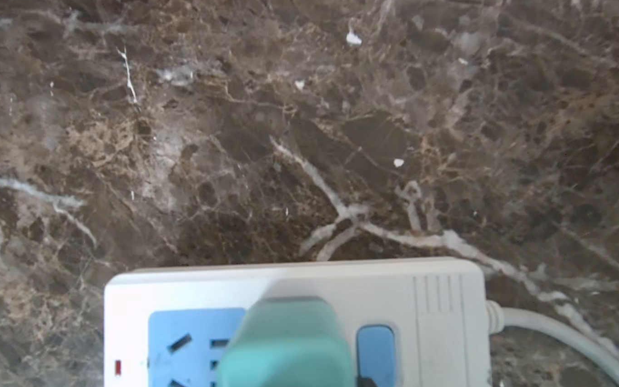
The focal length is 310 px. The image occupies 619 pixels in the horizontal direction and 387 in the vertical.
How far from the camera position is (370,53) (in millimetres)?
146

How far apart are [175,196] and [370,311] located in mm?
95

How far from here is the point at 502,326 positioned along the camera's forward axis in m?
0.124

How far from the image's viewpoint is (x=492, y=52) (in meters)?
0.146

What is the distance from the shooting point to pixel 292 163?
138mm

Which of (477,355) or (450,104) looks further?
(450,104)

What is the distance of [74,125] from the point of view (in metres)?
0.140

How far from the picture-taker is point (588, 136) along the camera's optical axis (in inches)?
5.53

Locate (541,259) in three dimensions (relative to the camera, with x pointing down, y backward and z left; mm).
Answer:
(27, -132, -99)

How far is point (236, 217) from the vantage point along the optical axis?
0.440ft

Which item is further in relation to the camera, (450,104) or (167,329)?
(450,104)

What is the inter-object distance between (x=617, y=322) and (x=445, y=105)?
112 millimetres

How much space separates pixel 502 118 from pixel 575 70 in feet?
0.128

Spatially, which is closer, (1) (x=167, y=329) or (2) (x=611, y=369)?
(1) (x=167, y=329)

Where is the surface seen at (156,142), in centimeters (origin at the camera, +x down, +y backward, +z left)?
(-2.1, -13.9, 7.0)

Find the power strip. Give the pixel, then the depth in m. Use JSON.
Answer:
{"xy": [446, 353], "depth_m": 0.099}

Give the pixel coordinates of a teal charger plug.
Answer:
(285, 363)

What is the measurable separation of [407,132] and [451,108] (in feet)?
0.073

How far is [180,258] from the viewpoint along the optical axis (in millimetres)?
131
